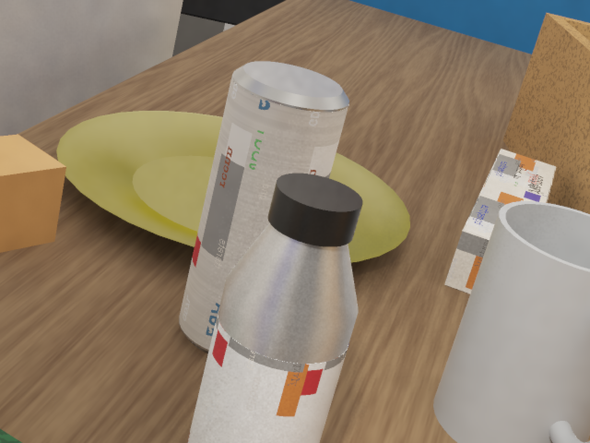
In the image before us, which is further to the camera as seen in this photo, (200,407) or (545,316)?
(545,316)

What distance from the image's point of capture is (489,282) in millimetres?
444

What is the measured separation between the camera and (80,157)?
0.62 m

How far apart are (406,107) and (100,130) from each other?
0.37m

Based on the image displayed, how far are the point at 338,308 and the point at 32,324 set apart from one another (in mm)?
186

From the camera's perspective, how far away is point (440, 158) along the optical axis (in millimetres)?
835

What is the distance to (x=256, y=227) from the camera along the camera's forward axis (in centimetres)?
44.7

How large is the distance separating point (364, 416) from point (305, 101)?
14.7cm

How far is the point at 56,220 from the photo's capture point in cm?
54.0

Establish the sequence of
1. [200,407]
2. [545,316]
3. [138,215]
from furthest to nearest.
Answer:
[138,215]
[545,316]
[200,407]

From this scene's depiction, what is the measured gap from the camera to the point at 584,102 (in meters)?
0.75

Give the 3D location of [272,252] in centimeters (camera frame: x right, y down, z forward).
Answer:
(-0.8, 1.0, 33.8)

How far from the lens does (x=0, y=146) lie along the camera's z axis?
1.746ft

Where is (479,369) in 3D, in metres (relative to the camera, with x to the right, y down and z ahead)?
(0.082, 0.065, 0.448)

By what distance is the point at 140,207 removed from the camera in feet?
1.94

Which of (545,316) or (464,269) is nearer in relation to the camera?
(545,316)

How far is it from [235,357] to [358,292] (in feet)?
0.78
